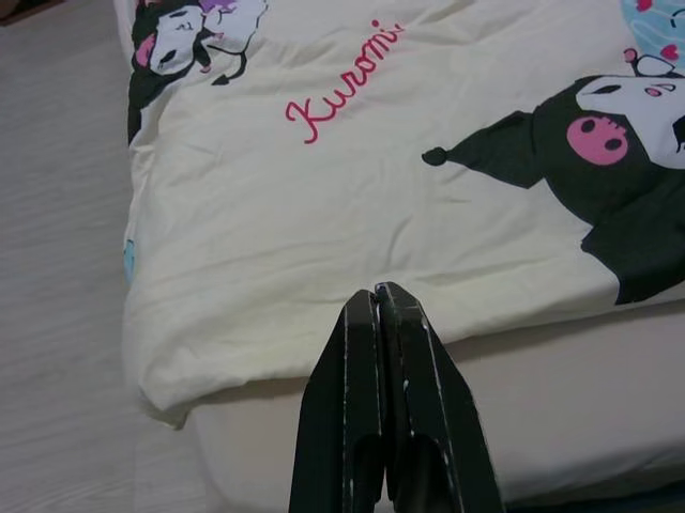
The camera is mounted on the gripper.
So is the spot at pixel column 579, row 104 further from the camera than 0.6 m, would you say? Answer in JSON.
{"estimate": false}
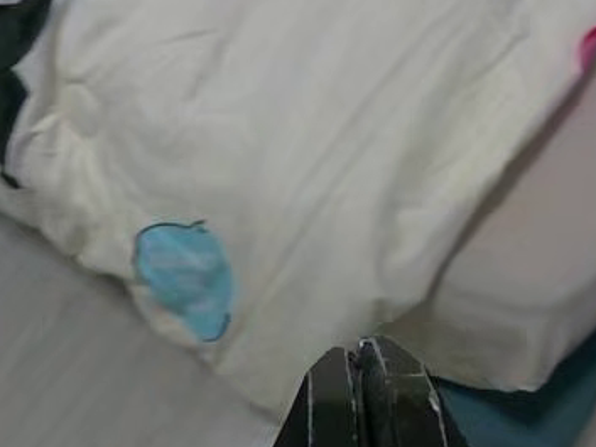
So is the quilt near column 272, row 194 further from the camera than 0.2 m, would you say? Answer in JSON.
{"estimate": true}
